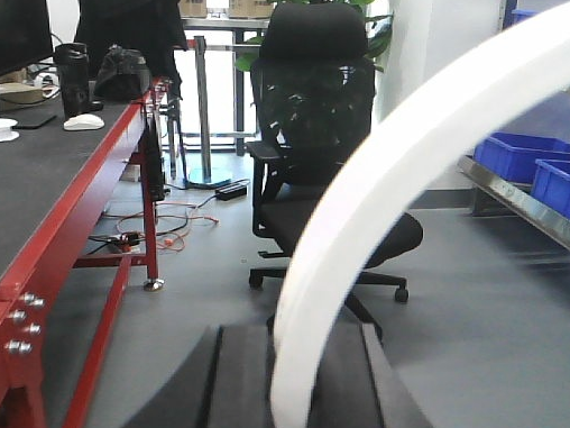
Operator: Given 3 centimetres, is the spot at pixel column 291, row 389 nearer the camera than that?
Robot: no
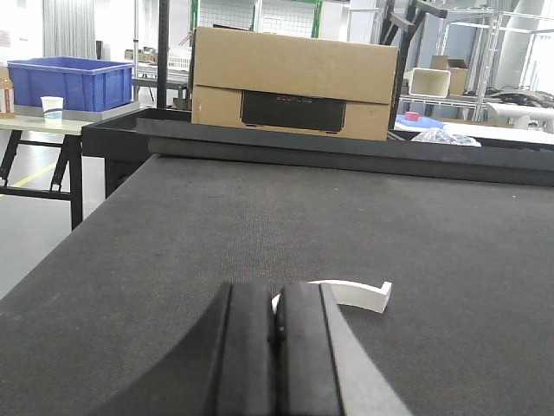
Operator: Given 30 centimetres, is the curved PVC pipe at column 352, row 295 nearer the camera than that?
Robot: no
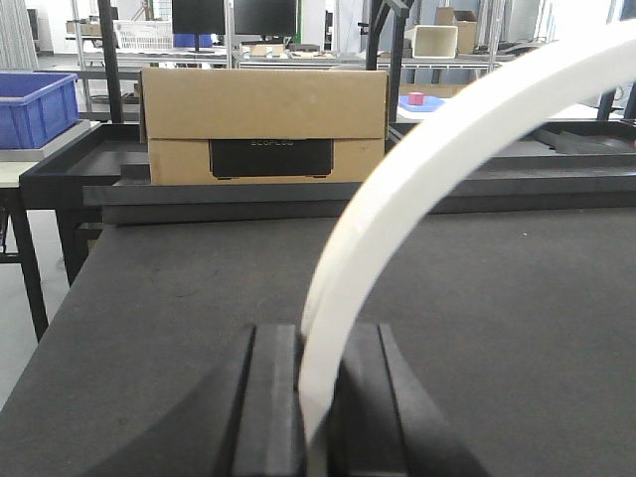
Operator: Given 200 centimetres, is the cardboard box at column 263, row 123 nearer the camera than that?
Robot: yes
